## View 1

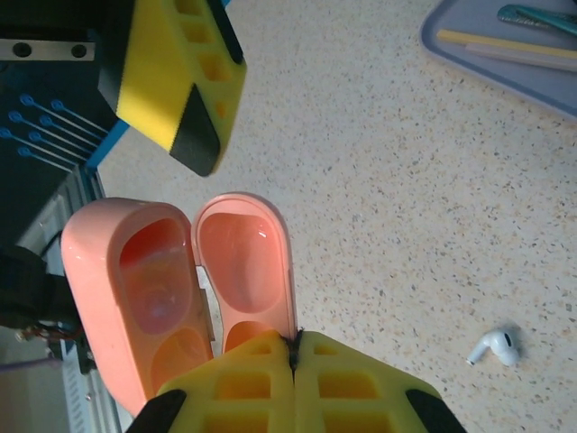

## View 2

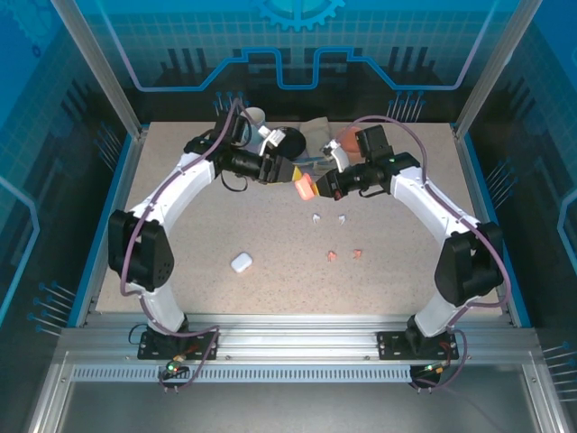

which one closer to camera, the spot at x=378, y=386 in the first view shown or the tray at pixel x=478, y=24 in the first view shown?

The spot at x=378, y=386 in the first view shown.

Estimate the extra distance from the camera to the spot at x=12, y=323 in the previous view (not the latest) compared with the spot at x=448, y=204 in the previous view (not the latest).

146 mm.

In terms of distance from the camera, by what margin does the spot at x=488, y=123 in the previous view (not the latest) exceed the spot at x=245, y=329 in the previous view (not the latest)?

196 mm.

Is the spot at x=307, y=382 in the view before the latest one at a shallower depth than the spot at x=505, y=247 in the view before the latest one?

Yes.

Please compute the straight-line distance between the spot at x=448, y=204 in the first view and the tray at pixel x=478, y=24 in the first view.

171 mm.

